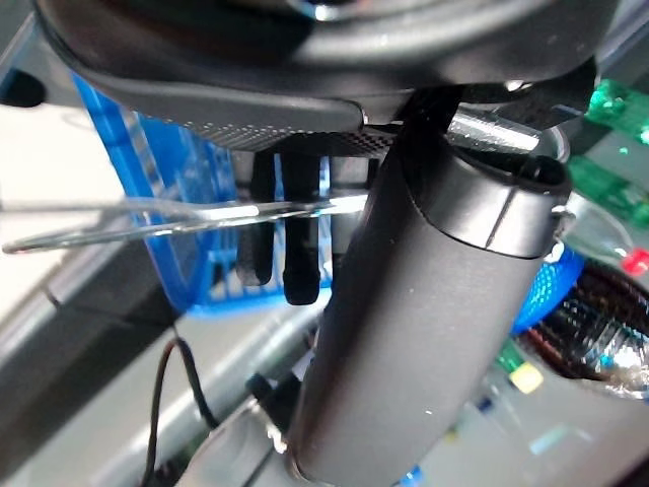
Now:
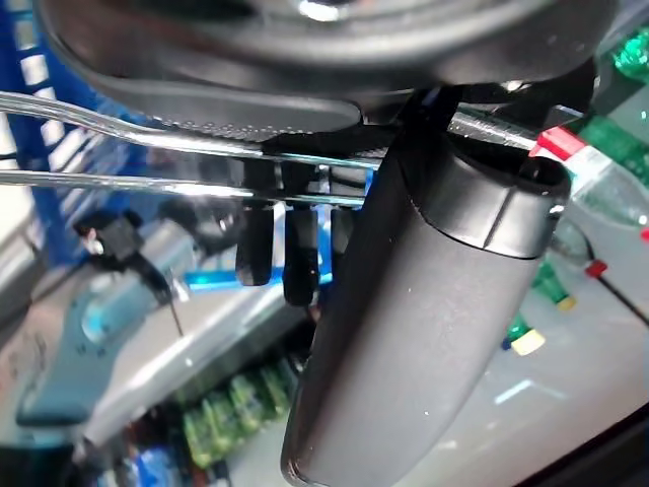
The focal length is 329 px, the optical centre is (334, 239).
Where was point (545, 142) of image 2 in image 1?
hidden
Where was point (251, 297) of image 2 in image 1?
[256, 344]
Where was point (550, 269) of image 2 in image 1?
hidden
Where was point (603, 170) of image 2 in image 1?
[578, 207]
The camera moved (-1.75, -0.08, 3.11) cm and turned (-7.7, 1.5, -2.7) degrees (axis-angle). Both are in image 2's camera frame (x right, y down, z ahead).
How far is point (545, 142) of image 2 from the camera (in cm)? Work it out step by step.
Same point in image 1: hidden, so can't triangulate
Depth ~ 44.2 cm
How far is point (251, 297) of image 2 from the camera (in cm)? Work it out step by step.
Same point in image 1: (256, 344)
Lens distortion: small
Without the rotation = (256, 344) rotated by (7.7, -1.5, 2.7) degrees = (246, 294)
Disparity in x = 246 - 251 = -5 px, too small to triangulate
Depth ~ 50.1 cm
